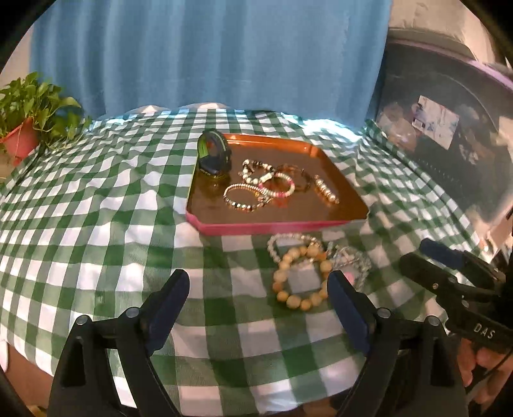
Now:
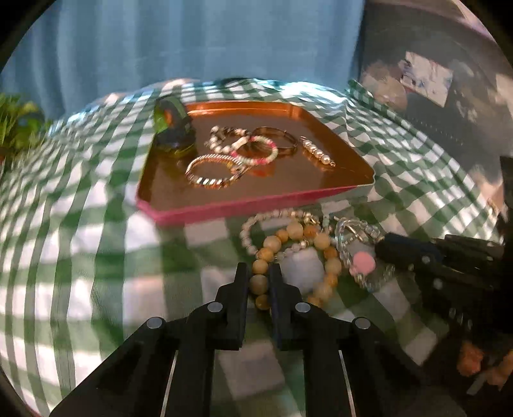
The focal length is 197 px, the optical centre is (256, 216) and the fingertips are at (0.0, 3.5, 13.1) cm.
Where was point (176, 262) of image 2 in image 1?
[213, 261]
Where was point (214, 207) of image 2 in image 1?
[245, 226]
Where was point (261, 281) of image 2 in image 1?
[280, 282]
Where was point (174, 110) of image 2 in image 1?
[218, 143]
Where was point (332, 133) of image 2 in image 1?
[340, 174]
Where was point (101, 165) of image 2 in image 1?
[149, 175]
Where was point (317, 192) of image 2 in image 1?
[320, 223]
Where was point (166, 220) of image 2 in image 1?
[207, 230]
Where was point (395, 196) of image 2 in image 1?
[385, 231]
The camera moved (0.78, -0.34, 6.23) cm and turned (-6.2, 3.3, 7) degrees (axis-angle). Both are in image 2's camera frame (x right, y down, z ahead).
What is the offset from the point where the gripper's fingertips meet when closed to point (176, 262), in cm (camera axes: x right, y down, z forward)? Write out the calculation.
Match in image 1: (213, 261)
Lens distortion: too large to triangulate
Depth ≈ 12.8 cm
Right of the camera ≈ -5.7 cm
Down from the camera ≈ 3.2 cm
Offset = (right, down, depth) - fingertips = (-5.7, 3.2, 12.8) - (0.0, 3.5, 13.1) = (-5.7, -0.3, -0.3) cm
Between the fingers? no
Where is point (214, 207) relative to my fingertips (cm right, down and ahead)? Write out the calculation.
Match in image 1: (245, 226)
Lens distortion: small
Corrected for the turn = (245, 226) rotated by (6.2, -3.3, -7) degrees = (234, 207)
Disparity in x = 234 - 214 = 20 px
Pixels from centre = 234 - 256 = -22 px
Depth = (focal length × move right - pixels from centre × move ahead) / disparity = (197 × 0.78 - (-22) × 6.23) / 20 = (153.66 - (-137.06)) / 20 = 290.72 / 20 = 14.5 cm
Right of the camera = (x - centre x) × depth / focal length = (214 - 256) × 14.5 / 197 = -3.1 cm
Down from the camera = (y - centre y) × depth / focal length = (207 - 216) × 14.5 / 197 = -0.7 cm
Offset = (right, down, depth) - fingertips = (-3.1, -0.7, 14.5) - (0.0, 3.5, 13.1) = (-3.1, -4.2, 1.4) cm
Between the fingers? no
